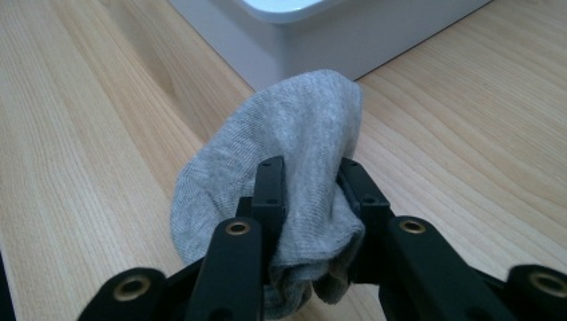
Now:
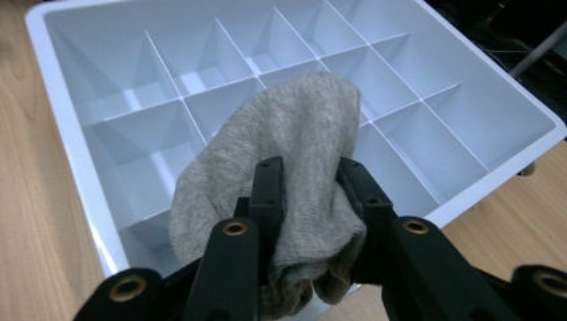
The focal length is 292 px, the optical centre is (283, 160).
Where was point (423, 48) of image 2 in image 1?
out of view
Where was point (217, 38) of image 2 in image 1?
out of view
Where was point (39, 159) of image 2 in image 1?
[120, 26]
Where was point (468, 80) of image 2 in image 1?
out of view
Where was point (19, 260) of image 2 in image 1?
[122, 83]
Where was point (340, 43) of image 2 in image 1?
out of view
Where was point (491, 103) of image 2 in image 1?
out of view
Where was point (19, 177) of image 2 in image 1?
[108, 38]
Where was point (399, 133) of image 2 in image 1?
out of view
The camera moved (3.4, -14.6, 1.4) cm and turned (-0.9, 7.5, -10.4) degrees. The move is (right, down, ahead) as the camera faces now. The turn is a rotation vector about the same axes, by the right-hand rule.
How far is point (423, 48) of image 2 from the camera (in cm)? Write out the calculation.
Same point in image 1: out of view, so can't triangulate
Estimated depth ≈ 28.3 cm
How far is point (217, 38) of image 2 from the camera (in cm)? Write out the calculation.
Same point in image 1: out of view, so can't triangulate
Estimated depth ≈ 25.8 cm
